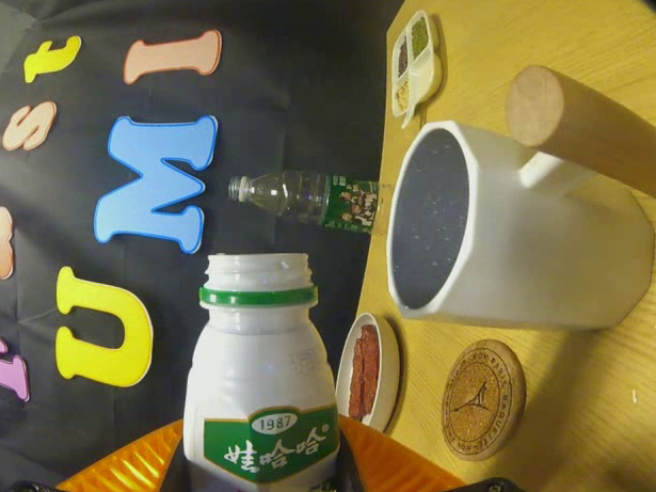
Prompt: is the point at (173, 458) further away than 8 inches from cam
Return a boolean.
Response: False

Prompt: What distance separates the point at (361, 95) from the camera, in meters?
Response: Somewhere near 0.755 meters.

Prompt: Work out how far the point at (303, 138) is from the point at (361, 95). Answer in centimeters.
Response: About 18.9 centimeters.

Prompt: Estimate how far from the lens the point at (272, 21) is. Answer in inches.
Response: Roughly 28.9 inches.

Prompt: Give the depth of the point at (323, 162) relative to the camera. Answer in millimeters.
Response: I'd say 749 millimeters.

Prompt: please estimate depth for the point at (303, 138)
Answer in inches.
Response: 29.4 inches.

